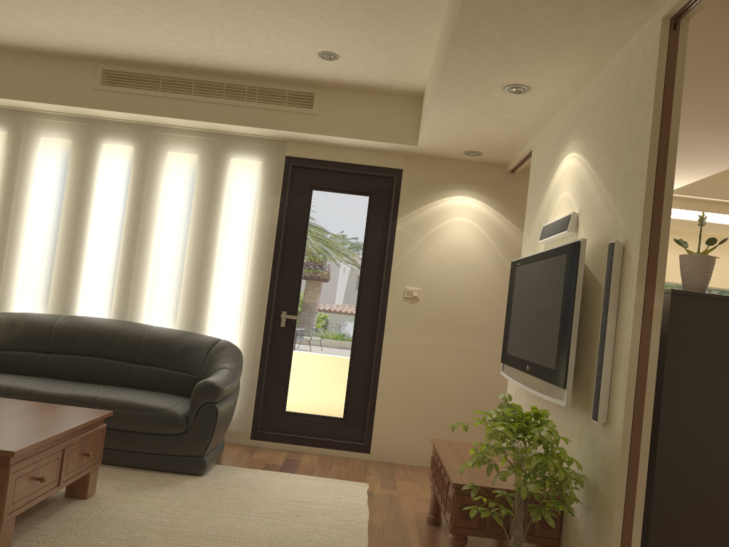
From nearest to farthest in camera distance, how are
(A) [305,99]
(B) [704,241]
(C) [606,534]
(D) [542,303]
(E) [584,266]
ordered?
1. (C) [606,534]
2. (E) [584,266]
3. (D) [542,303]
4. (A) [305,99]
5. (B) [704,241]

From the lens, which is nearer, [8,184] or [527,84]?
[527,84]

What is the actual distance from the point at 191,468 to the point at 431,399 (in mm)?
2031

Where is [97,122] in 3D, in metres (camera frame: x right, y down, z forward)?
(-2.29, -1.30, 5.41)

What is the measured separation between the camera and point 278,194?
537cm

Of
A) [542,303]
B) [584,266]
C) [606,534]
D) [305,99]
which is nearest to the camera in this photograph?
[606,534]

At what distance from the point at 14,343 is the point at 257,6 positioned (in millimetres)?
3166

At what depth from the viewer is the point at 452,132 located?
460 centimetres

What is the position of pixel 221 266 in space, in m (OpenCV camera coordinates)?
(-1.21, -0.06, 5.34)

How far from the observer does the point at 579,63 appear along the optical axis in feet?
10.4

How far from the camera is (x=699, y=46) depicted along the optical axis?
9.30 feet

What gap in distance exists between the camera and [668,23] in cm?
252

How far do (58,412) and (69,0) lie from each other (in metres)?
2.60

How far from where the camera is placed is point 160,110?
5.13 m

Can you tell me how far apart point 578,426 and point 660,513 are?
18.7 inches

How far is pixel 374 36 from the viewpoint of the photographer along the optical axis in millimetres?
4075

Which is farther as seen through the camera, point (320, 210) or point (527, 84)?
point (320, 210)

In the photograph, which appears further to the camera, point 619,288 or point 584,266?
point 584,266

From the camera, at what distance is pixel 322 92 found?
5.13 meters

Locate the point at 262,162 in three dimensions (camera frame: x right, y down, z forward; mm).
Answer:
(-872, -951, 5387)

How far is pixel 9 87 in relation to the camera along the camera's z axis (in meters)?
5.14

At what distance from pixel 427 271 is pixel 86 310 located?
9.51ft

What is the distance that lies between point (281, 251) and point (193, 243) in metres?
0.74
